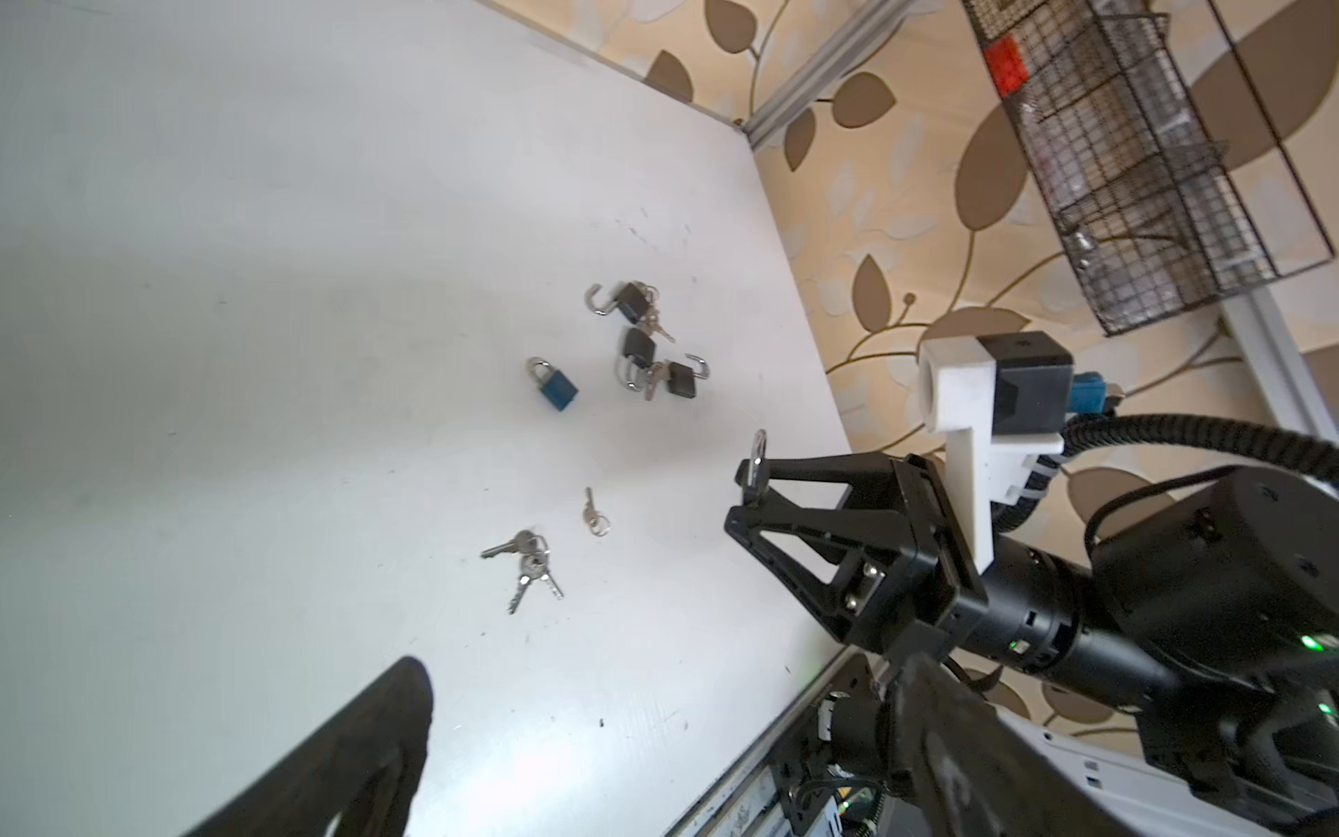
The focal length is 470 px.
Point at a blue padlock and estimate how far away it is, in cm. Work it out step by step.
Pixel: (560, 390)
Edge pixels: (530, 359), (570, 402)
Apparent span = √((570 − 530)² + (402 − 359)²) = 59 px
Actual span ≈ 4.7 cm
Depth = focal length × actual span / apparent span = 470 × 4.7 / 59 = 37.4 cm
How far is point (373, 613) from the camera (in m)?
0.267
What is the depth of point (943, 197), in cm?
64.1
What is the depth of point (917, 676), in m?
0.087
